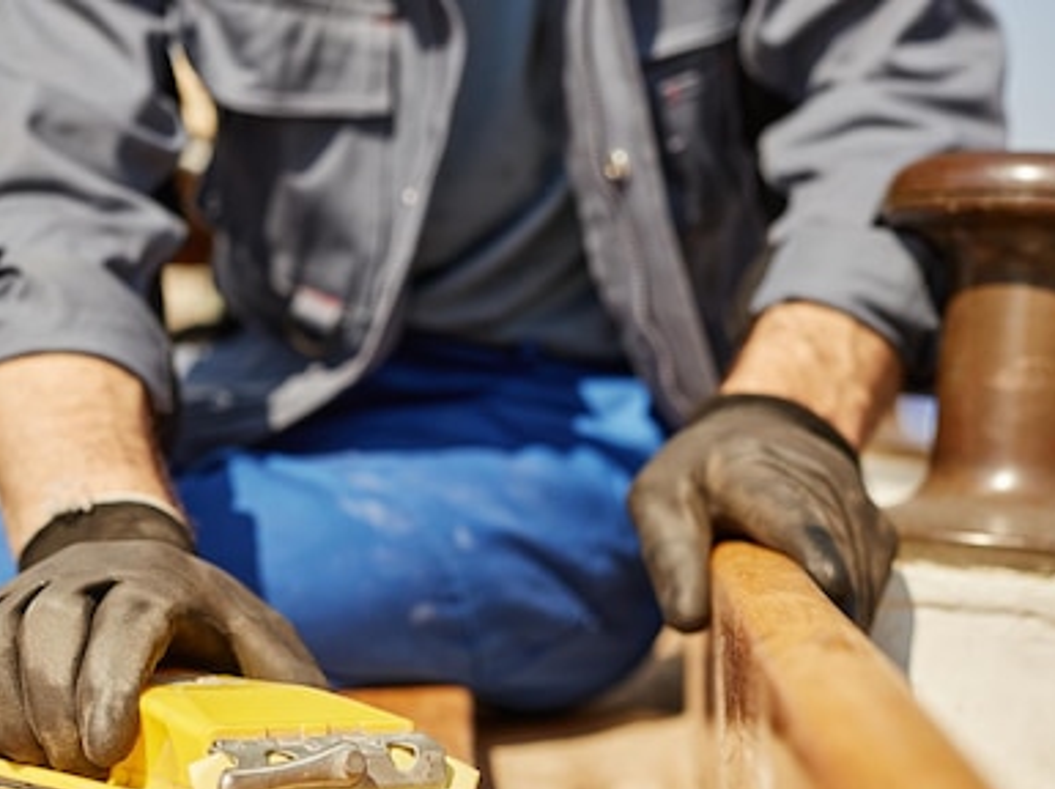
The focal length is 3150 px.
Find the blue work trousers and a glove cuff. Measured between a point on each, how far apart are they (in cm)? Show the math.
Blue work trousers: at (297, 519), depth ≈ 153.7 cm
Glove cuff: at (782, 412), depth ≈ 142.3 cm
Gap across the image ≈ 22.2 cm
Depth gap = 153.7 - 142.3 = 11.4 cm
Straight-line distance = √(gap across the image² + depth gap²) = √(22.2² + 11.4²) = 25.0 cm
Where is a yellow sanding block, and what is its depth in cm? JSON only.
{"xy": [239, 762], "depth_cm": 113.1}
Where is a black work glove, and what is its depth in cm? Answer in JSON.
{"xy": [100, 639], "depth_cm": 119.9}
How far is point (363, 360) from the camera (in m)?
1.630
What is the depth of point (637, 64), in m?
1.601
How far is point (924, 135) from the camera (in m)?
1.556
